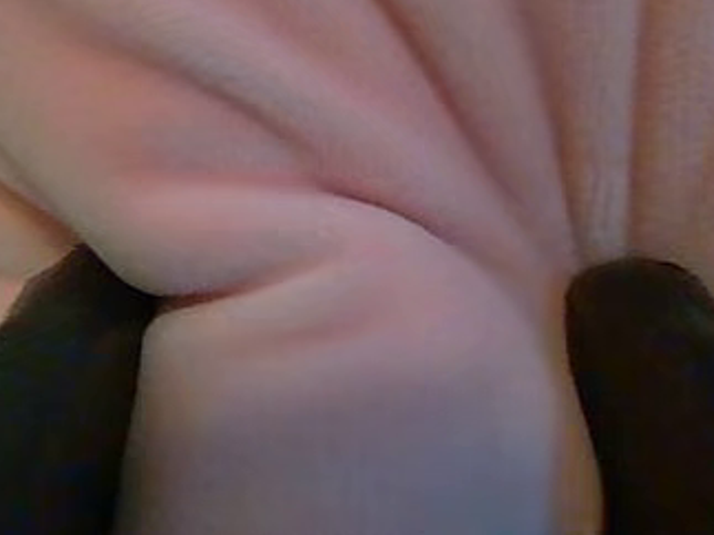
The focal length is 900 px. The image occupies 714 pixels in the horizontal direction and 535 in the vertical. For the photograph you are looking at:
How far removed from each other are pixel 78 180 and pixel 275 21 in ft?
0.072

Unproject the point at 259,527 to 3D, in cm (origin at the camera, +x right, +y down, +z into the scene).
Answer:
(-0.8, 2.1, 7.2)

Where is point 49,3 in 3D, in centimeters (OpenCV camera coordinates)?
(-2.6, -2.2, 7.3)

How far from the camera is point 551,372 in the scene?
8.9cm

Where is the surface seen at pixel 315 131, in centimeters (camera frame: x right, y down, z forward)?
(-0.4, -1.2, 7.8)

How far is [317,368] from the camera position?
0.246 feet

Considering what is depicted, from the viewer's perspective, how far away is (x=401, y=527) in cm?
7.4

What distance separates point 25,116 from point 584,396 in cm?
5.9

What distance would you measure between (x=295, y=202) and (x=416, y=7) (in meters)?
0.020

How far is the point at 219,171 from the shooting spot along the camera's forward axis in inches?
3.03

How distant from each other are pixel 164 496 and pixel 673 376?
0.141 ft

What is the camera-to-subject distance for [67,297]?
7.9 cm

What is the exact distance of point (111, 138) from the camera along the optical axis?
2.98 inches

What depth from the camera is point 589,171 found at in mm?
90

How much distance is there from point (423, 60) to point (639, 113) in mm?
22

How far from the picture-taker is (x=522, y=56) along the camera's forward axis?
83 millimetres

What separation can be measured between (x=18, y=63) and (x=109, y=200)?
14 millimetres

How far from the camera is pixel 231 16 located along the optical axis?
0.073 m
